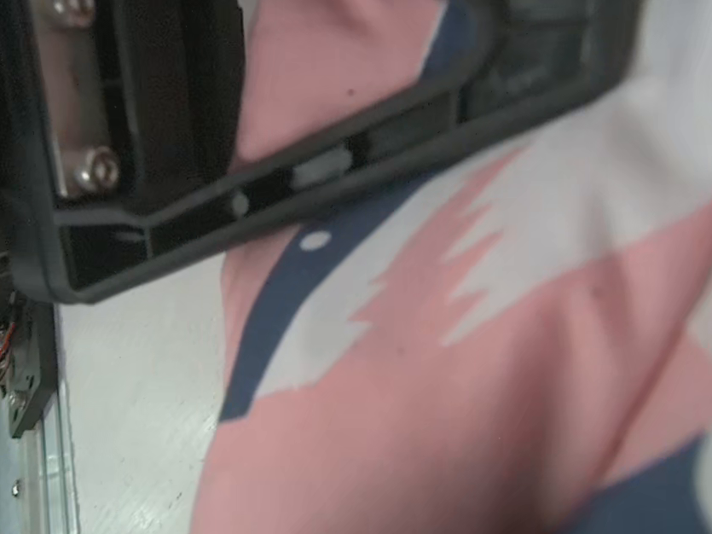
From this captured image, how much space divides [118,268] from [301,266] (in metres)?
0.032

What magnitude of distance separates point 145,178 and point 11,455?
326mm

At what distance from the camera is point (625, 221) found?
69 millimetres

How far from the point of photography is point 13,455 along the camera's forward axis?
1.072 feet

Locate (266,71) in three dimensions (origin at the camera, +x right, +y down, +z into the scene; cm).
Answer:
(-1.3, -2.6, 8.1)

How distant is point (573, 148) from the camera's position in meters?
0.068

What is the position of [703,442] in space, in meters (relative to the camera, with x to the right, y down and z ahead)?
(0.037, 0.018, 0.075)

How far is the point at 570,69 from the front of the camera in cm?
6.4

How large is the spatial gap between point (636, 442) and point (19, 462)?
0.345 m

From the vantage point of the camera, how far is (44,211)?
8.3cm

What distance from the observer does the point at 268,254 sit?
0.084 metres

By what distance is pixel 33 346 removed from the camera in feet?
0.966

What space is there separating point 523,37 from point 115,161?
6.0cm

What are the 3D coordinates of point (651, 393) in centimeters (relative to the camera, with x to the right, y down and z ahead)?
(3.2, 1.3, 7.5)

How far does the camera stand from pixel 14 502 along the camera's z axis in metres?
0.309

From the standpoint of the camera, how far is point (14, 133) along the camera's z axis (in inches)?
3.20

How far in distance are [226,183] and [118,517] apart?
0.181 m
